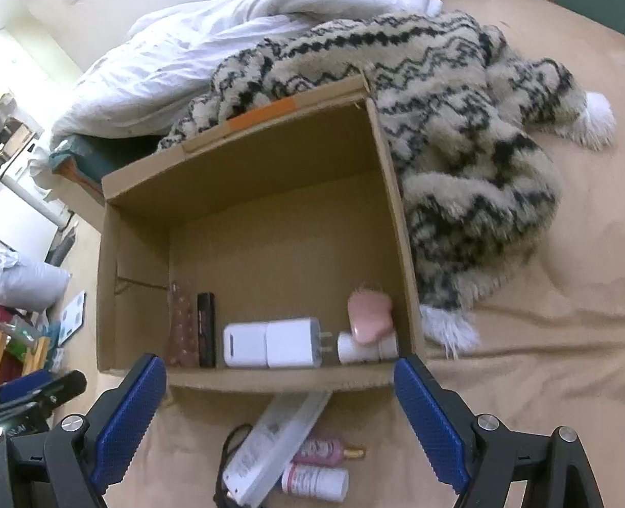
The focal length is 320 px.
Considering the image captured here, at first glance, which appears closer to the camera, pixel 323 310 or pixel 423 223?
pixel 423 223

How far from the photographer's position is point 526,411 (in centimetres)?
17.5

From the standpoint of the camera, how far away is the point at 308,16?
1.805ft

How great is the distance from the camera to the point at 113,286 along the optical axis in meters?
0.277

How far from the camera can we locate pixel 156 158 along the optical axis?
14.90 inches

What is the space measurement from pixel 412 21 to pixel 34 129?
11.045ft

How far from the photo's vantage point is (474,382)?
0.205 m

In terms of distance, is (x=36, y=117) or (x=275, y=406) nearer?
(x=275, y=406)

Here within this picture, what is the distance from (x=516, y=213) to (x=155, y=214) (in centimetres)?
36.0

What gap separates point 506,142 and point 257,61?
0.383 meters

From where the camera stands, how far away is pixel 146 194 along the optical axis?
0.945ft

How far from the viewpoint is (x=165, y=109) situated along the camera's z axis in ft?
1.655

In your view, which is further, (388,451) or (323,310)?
(323,310)

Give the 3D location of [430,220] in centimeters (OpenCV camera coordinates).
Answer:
(9.8, -2.8, 24.6)

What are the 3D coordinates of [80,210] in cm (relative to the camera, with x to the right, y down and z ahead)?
(-77.2, -16.2, 84.4)

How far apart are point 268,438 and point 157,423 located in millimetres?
155

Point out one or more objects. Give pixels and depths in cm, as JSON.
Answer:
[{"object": "black-and-cream fluffy blanket", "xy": [463, 133], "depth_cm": 24.9}, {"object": "black tube", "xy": [206, 328], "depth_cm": 31.1}, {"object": "white charger", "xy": [292, 343], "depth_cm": 25.7}, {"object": "open cardboard box", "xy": [234, 184], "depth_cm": 30.0}, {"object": "flat white package", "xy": [274, 445], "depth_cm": 20.9}, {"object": "small white bottle", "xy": [354, 348], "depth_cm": 23.9}]

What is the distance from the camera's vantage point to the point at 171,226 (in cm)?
37.0
